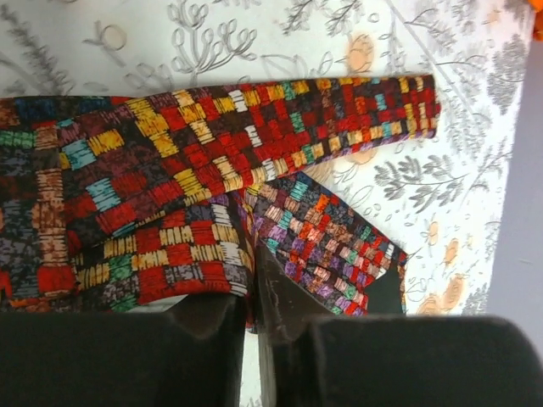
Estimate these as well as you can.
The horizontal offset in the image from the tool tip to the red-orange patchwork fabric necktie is 47 mm to the left.
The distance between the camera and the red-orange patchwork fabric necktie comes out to 102 mm.
